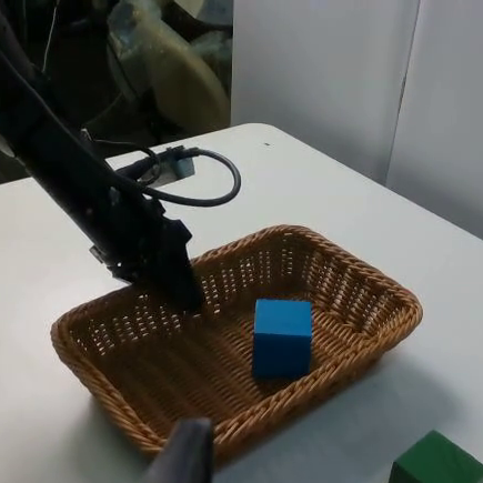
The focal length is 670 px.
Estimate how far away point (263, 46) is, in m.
1.162
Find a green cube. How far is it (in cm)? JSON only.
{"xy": [435, 481], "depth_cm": 47.9}
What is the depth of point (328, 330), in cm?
68.0
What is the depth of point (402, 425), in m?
0.591
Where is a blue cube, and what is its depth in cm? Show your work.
Position in the image: (282, 336)
Edge pixels: (283, 300), (283, 379)
Size in the image = 379 - 300 = 79 px
Actual size: about 7.2 cm
Distance from the camera = focal length * actual size / size in the image = 670 * 7.2 / 79 = 61.1 cm
